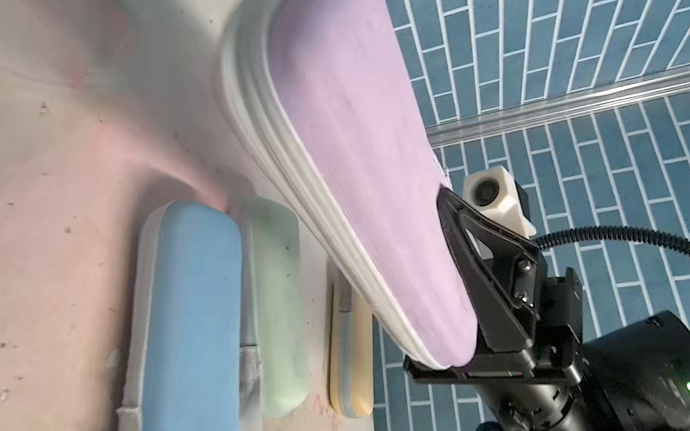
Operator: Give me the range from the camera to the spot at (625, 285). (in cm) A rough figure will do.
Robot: 69 cm
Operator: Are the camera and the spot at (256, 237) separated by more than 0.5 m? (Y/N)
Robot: N
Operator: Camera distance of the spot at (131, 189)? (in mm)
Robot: 283 mm
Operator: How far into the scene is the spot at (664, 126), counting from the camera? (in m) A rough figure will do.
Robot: 0.73 m
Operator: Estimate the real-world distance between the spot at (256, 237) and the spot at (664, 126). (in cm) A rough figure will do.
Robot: 76 cm
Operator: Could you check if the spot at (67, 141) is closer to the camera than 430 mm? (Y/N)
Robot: Y
